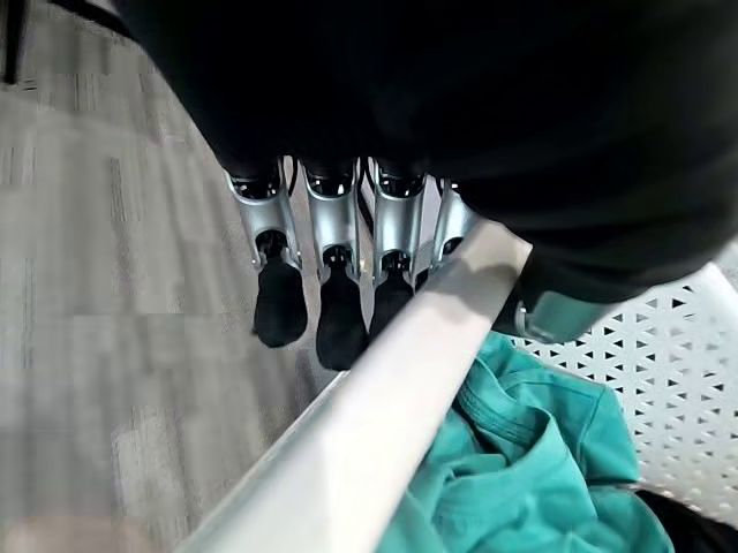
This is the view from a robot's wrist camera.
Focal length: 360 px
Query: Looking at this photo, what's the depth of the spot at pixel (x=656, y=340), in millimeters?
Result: 207
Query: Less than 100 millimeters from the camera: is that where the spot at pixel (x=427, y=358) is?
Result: yes
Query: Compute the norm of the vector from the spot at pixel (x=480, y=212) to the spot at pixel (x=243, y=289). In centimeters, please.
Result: 86.0
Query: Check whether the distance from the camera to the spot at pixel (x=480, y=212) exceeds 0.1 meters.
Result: no
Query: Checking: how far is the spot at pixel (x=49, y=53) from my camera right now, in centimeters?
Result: 84.8
